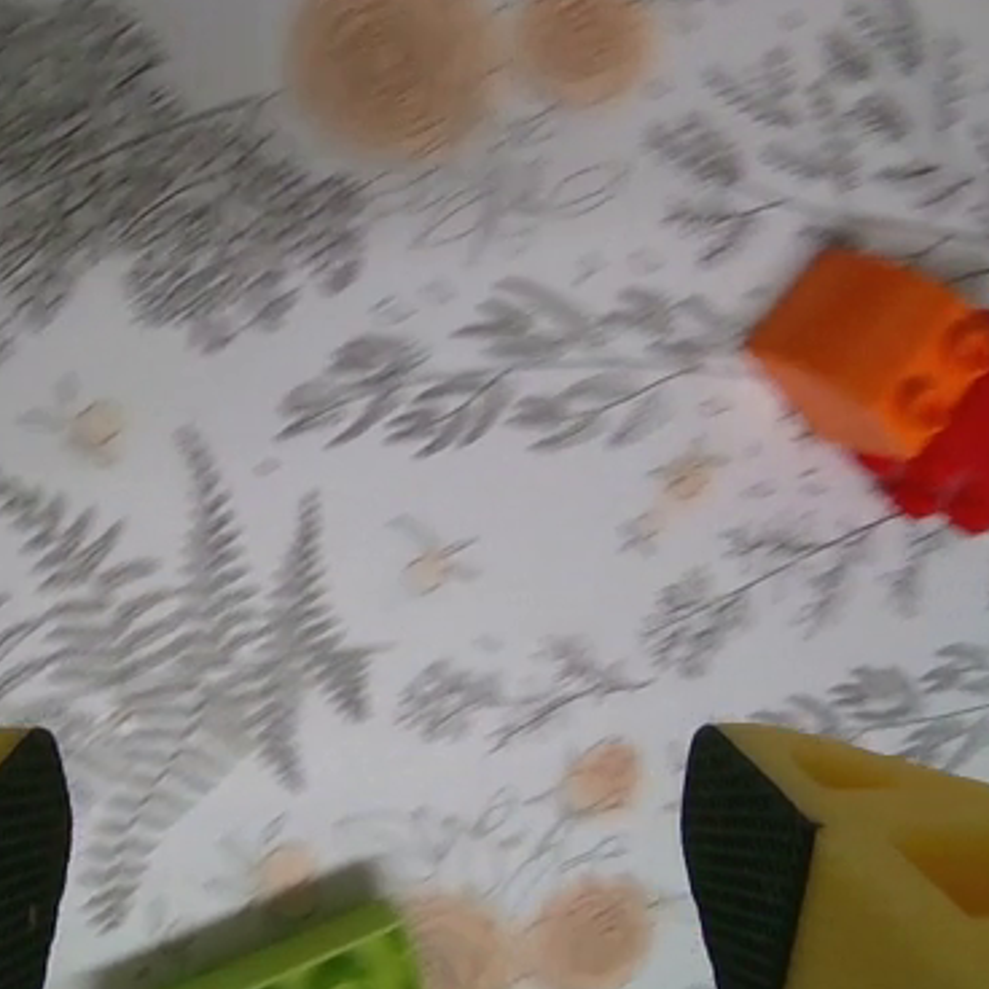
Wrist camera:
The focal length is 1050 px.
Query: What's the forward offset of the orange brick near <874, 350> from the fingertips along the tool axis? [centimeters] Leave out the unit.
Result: 12.9
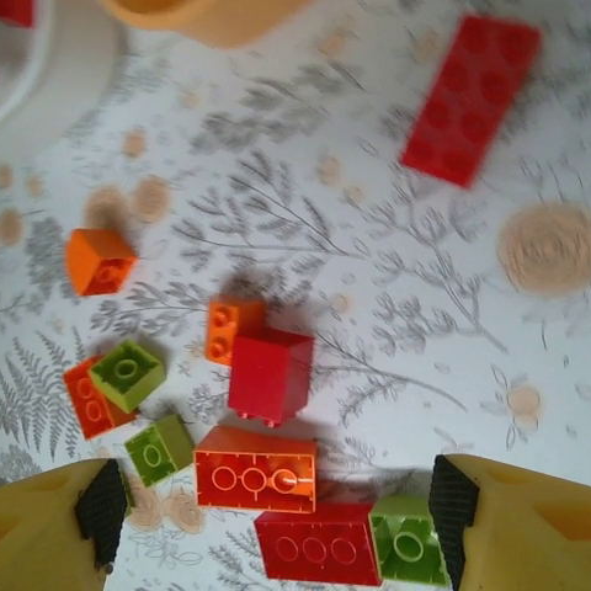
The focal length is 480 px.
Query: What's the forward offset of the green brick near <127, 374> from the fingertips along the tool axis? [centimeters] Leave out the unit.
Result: 18.2
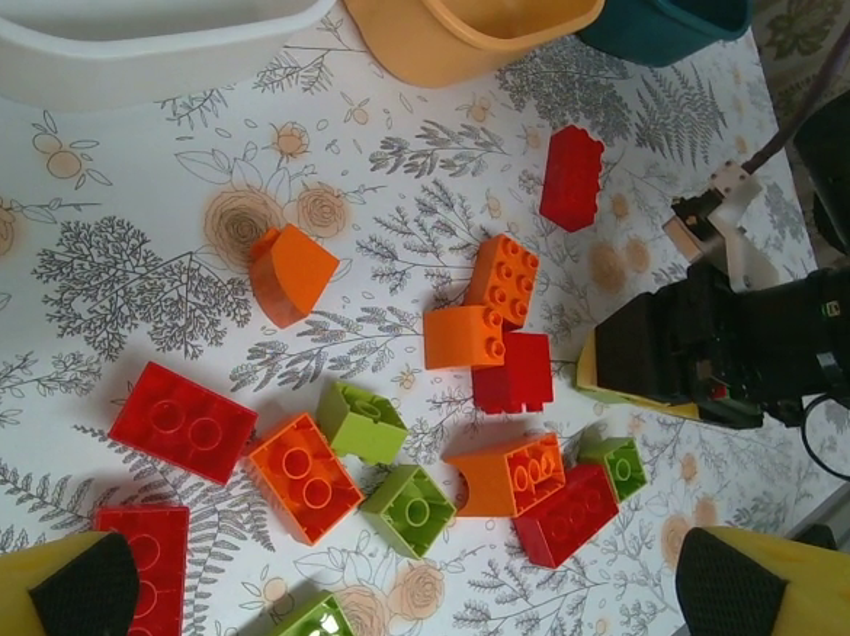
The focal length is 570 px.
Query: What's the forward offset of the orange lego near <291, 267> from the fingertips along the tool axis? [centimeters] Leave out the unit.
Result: 16.4
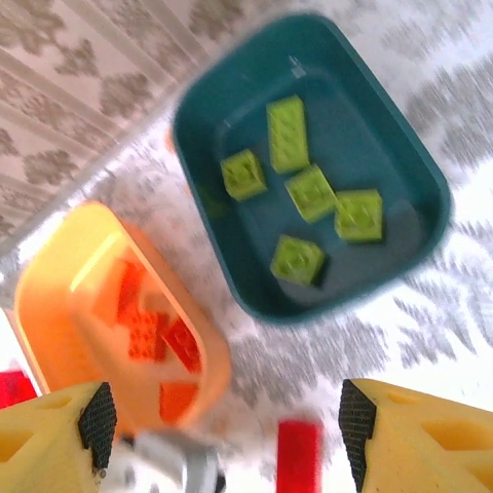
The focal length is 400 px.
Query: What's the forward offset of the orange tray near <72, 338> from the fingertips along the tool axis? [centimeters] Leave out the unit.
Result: 29.4
